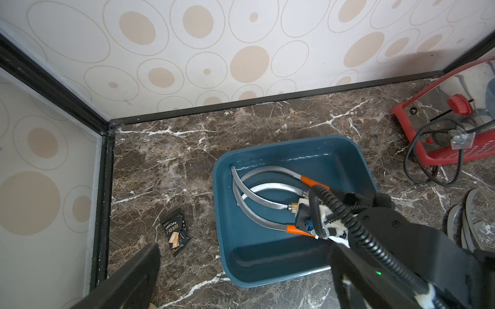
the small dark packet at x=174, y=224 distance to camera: 38 cm
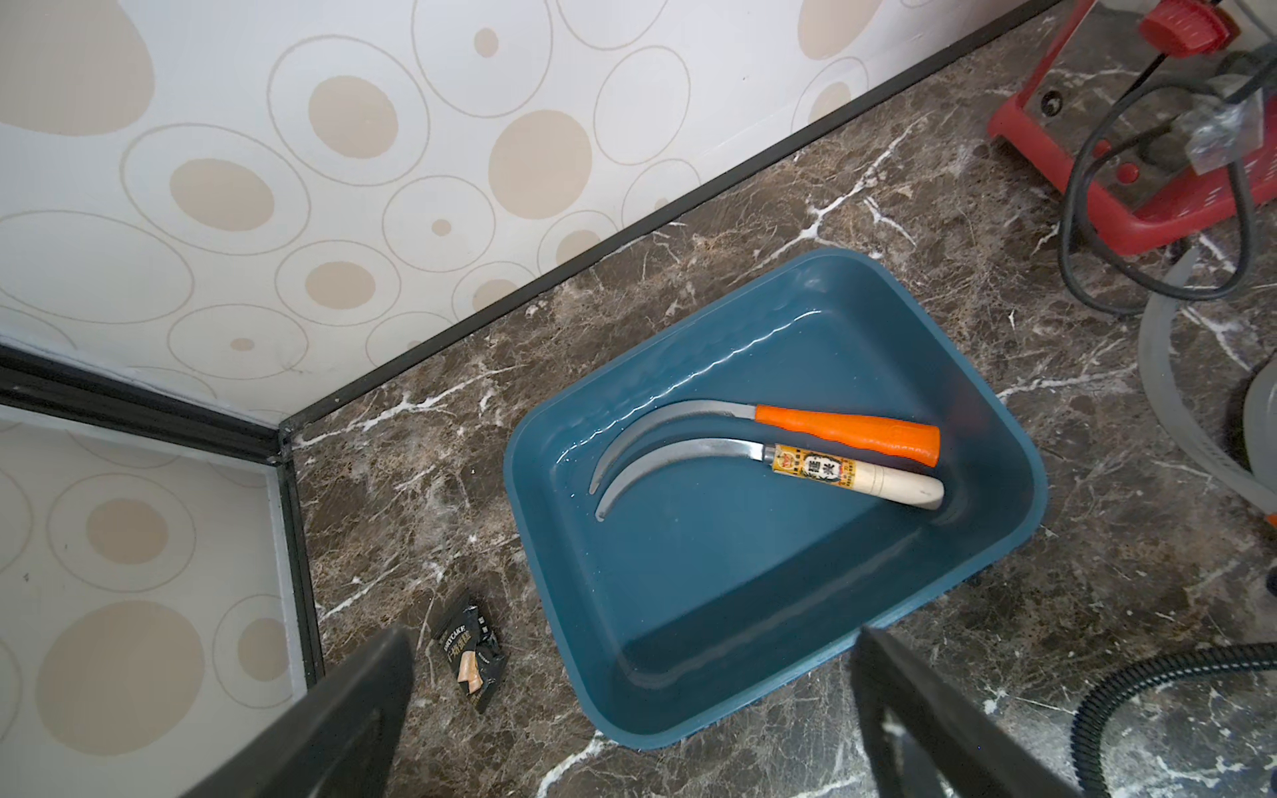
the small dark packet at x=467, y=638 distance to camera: 38 cm
